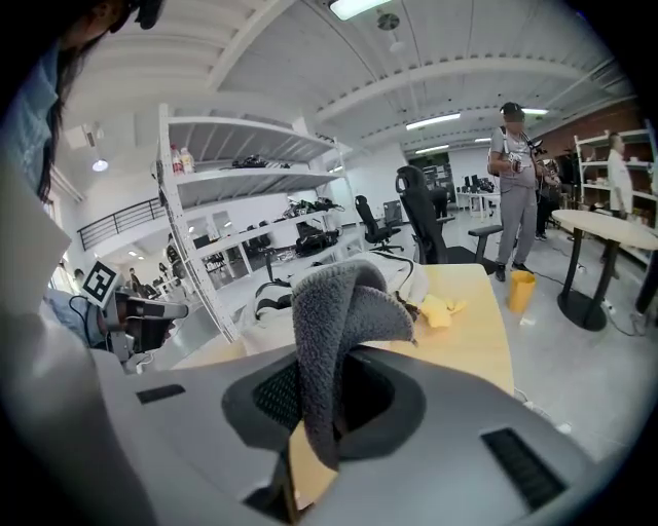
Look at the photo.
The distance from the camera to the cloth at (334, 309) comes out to 7.5cm.
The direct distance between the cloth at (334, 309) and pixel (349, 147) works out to 482.1cm.
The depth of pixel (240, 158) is 134.2cm.
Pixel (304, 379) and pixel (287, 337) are 14.3cm apart.
